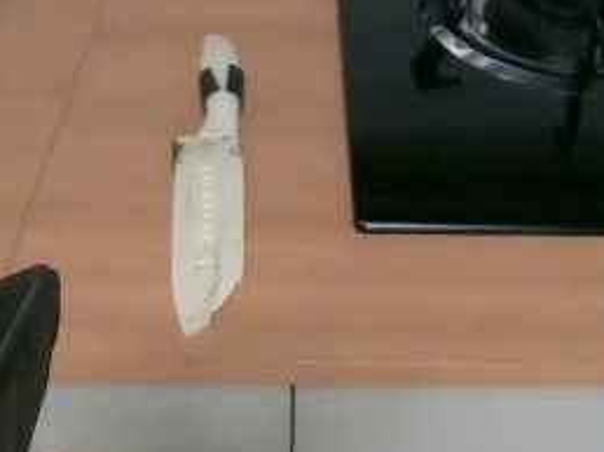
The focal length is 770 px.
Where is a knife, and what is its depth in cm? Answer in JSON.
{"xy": [209, 188], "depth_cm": 45.8}
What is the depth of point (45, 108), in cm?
52.2
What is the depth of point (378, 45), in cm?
57.9
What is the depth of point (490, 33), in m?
0.590
